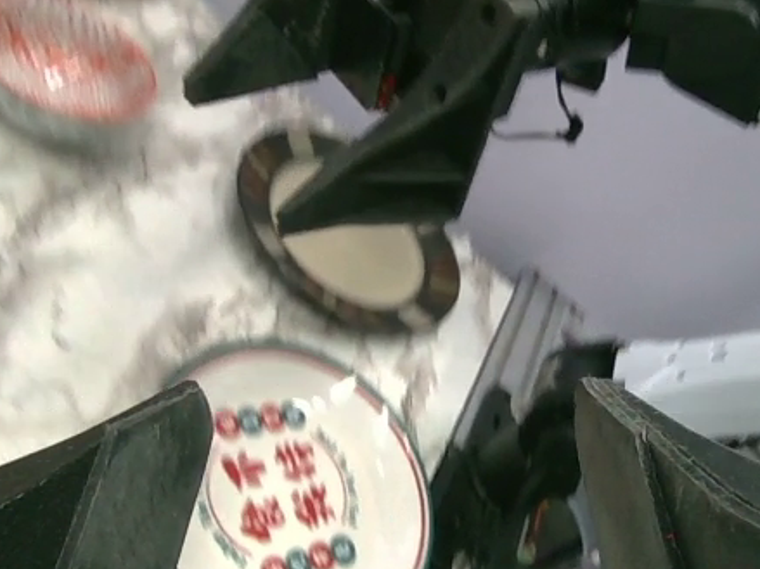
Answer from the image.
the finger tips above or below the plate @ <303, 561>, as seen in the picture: above
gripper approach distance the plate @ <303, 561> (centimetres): 6.4
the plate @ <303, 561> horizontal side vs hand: left
